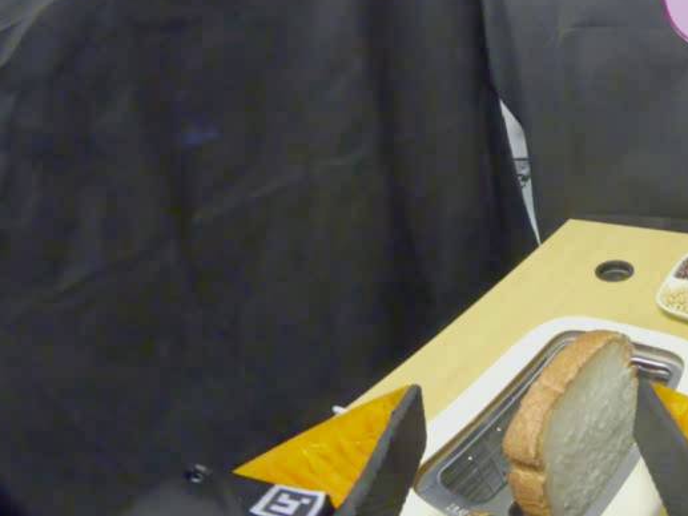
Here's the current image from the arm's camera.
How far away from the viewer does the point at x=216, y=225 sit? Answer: 59.7 cm
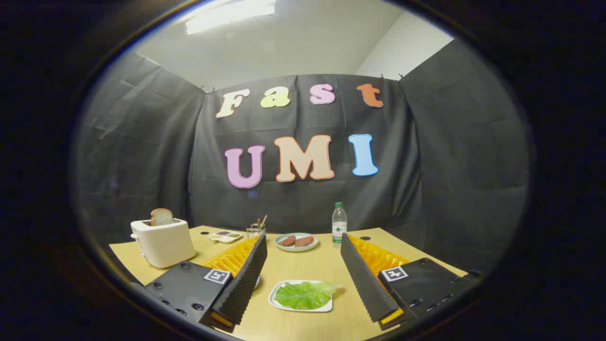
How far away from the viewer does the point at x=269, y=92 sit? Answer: 104.5 cm
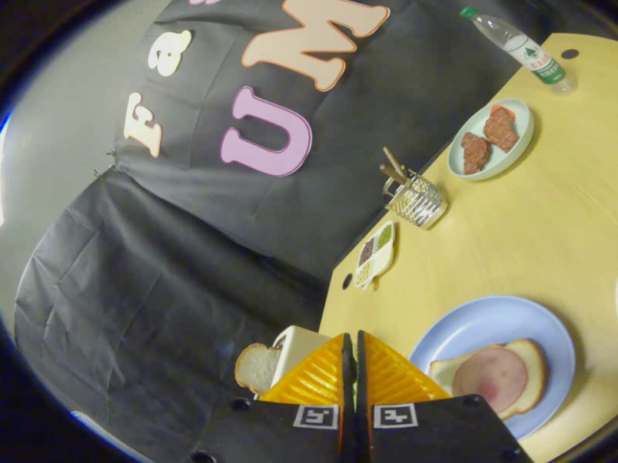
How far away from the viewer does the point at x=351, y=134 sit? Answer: 67.4 cm
